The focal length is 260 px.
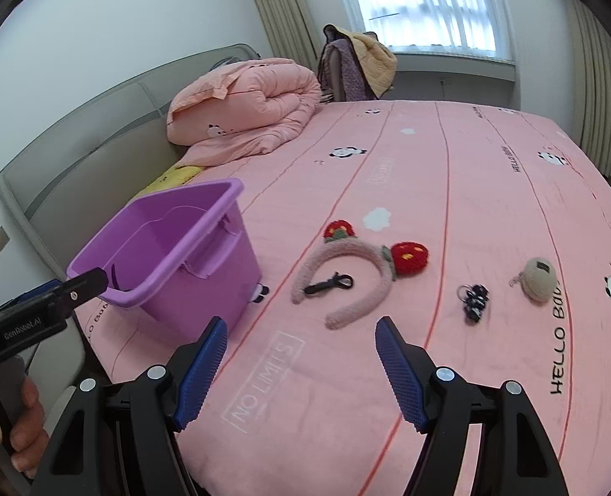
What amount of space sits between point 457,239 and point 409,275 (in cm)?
13.2

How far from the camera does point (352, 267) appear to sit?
42.5 centimetres

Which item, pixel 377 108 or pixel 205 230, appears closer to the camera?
pixel 205 230

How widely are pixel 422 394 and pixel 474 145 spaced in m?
0.90

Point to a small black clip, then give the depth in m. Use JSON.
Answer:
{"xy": [327, 285], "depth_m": 0.392}

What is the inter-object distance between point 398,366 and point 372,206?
496 millimetres

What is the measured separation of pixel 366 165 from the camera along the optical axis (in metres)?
0.71

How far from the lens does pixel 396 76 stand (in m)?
2.15

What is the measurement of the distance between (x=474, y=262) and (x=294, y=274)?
12.45 inches

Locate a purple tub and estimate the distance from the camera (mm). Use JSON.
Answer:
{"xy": [234, 190], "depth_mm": 343}

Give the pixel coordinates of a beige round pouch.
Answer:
(540, 278)

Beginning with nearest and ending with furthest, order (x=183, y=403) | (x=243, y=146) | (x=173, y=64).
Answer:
(x=183, y=403) → (x=243, y=146) → (x=173, y=64)

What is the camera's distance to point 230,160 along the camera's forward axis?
3.508 feet

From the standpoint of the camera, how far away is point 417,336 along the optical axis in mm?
302

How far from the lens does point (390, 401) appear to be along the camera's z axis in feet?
0.81

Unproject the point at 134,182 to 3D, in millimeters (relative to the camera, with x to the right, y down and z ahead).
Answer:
(-844, -337, 1031)

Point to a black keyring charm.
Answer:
(473, 300)

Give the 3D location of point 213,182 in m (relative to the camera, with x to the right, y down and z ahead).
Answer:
(-0.152, -0.109, 0.395)

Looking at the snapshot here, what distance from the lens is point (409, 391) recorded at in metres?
0.07

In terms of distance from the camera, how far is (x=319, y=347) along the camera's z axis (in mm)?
331

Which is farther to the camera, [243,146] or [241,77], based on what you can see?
[243,146]
